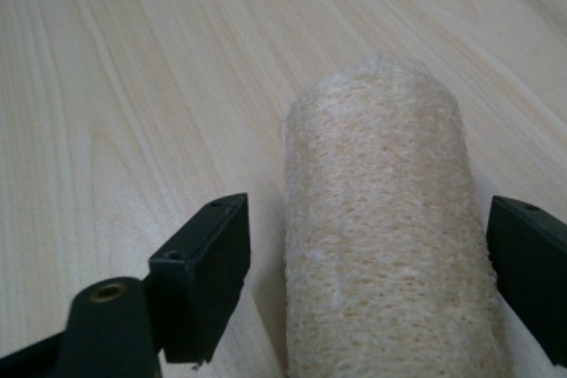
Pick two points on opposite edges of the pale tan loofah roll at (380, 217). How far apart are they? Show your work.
Actual size ≈ 4.4 cm
Edge pixels: (286, 218), (478, 216)
Apparent size = sqrt((478 - 286)^2 + (218 - 216)^2) = 192 px
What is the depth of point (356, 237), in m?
0.066
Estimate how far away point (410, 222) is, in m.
0.066
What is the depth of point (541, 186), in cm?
11.9
